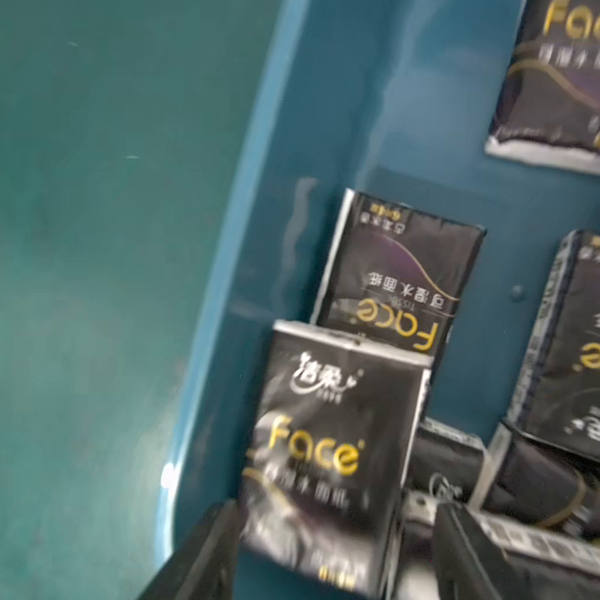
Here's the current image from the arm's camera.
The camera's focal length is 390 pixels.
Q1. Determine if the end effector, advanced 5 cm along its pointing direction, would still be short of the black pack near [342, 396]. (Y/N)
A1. N

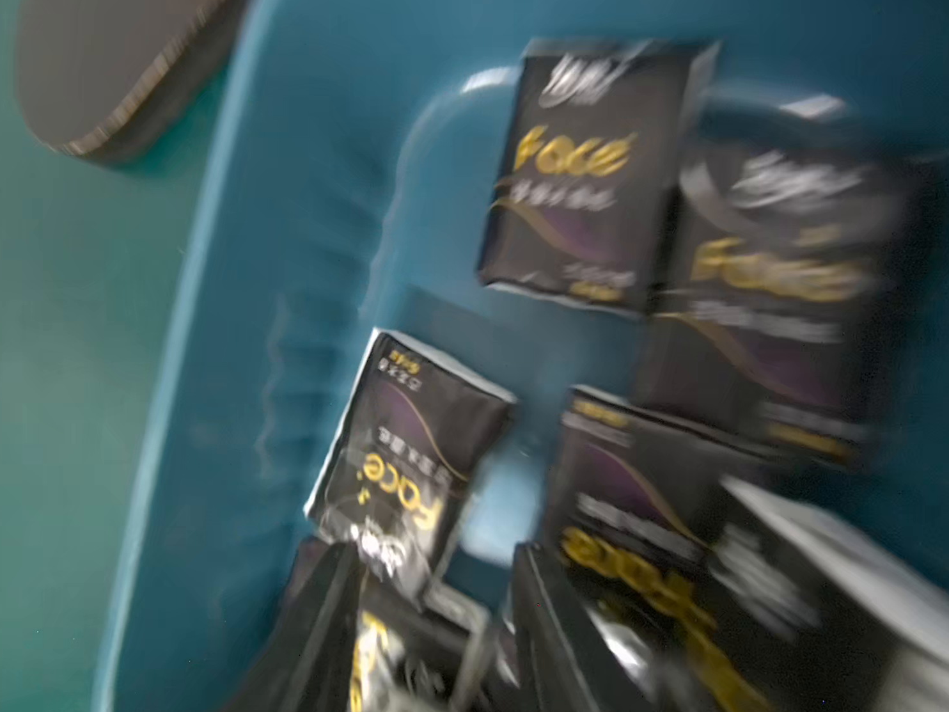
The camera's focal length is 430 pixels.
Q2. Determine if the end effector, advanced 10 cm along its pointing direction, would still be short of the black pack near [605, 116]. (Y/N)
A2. N

